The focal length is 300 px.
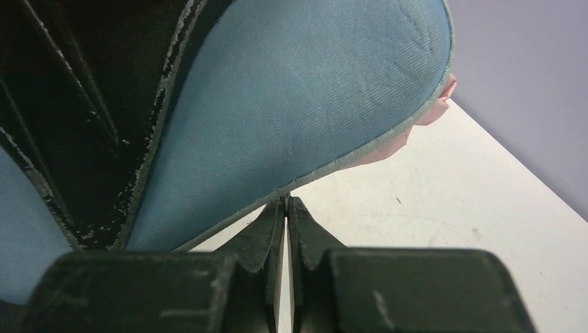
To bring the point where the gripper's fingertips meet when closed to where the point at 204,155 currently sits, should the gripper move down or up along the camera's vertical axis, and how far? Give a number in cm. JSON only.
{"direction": "up", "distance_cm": 2.2}

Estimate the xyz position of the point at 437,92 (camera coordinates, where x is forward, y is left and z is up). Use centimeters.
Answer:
(9.6, -4.7, 2.4)

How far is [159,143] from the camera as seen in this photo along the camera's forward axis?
9.1 centimetres

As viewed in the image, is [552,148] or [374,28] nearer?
[374,28]

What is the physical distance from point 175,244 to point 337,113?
0.230 ft

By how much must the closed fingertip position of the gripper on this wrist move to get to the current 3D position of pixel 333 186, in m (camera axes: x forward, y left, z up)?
(0.314, -0.068, -0.013)

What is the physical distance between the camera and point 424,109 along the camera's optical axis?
0.316 feet

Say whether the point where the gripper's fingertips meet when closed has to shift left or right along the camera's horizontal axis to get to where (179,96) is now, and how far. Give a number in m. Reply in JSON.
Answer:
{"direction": "left", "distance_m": 0.031}

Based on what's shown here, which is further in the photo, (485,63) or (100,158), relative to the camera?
(485,63)

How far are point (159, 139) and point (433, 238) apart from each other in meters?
0.44

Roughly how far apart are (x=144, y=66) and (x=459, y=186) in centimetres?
56.1

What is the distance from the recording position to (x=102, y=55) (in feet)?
0.27

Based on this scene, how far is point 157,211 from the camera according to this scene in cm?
9.5

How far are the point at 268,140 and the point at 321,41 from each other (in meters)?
0.03

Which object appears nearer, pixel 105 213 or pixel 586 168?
pixel 105 213

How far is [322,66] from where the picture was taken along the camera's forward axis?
8.9 centimetres

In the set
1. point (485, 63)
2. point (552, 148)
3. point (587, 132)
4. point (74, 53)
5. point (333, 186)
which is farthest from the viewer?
point (485, 63)

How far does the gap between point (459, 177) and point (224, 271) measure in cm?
59.4

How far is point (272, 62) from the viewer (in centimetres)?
8.9

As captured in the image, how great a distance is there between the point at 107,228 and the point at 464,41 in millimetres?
821

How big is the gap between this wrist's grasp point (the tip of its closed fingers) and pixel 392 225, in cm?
33.2

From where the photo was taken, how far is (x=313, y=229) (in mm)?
100

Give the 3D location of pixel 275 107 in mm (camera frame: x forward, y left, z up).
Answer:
(90, 5, 17)

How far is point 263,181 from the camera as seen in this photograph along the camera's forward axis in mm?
97

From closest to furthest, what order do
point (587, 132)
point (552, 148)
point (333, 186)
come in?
point (333, 186) → point (587, 132) → point (552, 148)

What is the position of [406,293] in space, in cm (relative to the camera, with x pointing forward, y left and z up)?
(3.1, -1.2, -1.3)

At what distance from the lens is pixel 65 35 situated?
78 mm
